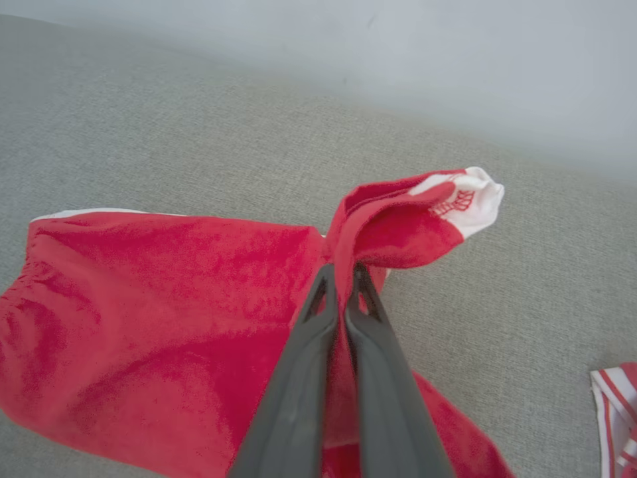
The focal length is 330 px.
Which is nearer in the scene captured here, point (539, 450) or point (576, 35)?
point (539, 450)

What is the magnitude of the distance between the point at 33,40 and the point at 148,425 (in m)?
0.429

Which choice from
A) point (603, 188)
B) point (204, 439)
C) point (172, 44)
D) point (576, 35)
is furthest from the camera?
point (172, 44)

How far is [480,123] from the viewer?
1.489 feet

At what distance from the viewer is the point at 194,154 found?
0.288 m

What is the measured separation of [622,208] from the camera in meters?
0.263

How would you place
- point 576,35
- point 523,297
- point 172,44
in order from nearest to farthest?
1. point 523,297
2. point 576,35
3. point 172,44

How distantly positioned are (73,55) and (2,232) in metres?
0.212

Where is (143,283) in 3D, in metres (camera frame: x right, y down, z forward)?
(-0.110, 0.029, 0.214)

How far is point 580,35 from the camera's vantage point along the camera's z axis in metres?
0.324

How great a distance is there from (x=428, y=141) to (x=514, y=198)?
95mm

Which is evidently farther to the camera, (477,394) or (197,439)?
(477,394)

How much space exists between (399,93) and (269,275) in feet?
1.224

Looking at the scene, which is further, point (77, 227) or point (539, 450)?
point (77, 227)

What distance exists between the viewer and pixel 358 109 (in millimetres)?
330

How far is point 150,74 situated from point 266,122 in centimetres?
13.3

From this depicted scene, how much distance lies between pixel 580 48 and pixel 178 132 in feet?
1.399

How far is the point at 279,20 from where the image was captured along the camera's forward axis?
0.449 metres

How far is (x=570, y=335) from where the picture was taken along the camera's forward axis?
0.667 ft

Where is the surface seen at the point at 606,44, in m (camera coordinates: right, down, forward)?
(0.307, -0.211, 0.319)

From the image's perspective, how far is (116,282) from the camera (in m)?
0.210

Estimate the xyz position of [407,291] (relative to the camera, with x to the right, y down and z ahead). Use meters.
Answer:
(0.063, 0.037, 0.222)

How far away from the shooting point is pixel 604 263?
0.232m
